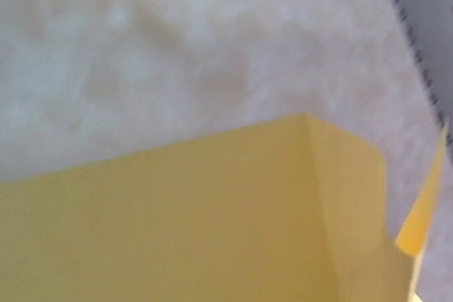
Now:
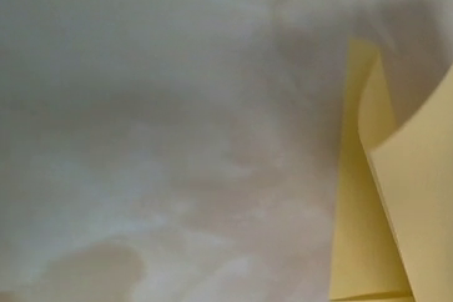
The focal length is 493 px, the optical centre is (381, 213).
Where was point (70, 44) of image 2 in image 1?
out of view
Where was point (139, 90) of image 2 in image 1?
out of view
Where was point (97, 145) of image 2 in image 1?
out of view
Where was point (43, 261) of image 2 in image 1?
out of view
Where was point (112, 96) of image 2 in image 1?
out of view
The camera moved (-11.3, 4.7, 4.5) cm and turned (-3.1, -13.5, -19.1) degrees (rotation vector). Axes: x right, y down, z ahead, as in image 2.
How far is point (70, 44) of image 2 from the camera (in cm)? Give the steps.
Match in image 1: out of view, so can't triangulate
Estimated depth ≈ 12.8 cm
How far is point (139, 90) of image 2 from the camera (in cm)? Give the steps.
Match in image 1: out of view, so can't triangulate
Estimated depth ≈ 13.9 cm
